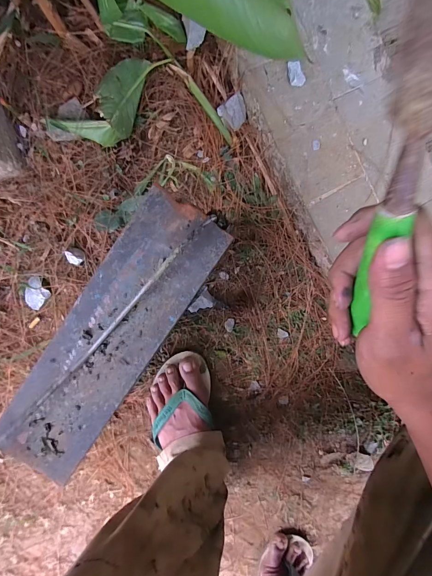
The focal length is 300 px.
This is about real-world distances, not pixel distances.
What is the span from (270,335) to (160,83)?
1.453ft

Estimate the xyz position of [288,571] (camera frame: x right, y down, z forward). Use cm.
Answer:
(13.4, 52.2, 54.4)

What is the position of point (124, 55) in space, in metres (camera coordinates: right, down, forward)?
(-0.137, -0.351, 0.468)

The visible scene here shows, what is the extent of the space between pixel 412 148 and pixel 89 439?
38.4 centimetres

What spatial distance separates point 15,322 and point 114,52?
1.489 feet

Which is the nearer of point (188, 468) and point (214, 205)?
point (188, 468)

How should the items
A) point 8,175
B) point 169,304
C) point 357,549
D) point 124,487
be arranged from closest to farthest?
point 169,304
point 357,549
point 8,175
point 124,487

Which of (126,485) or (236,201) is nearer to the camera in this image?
(236,201)

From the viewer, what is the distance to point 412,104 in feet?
0.430

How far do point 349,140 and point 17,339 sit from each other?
2.047 feet

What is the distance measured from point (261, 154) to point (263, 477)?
1.892 ft

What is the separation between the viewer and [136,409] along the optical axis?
544 millimetres

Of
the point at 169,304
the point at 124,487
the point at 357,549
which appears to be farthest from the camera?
the point at 124,487

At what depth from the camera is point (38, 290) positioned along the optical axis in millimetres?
502

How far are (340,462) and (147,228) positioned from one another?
558 millimetres

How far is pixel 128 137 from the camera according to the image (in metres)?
0.480

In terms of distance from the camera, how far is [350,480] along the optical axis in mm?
568

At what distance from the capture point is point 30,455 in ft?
1.111

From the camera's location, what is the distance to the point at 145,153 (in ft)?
1.629

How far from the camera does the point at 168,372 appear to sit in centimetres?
51.0

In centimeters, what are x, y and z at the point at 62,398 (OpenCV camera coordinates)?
(-16.8, 12.1, 33.4)

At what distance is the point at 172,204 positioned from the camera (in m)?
0.317
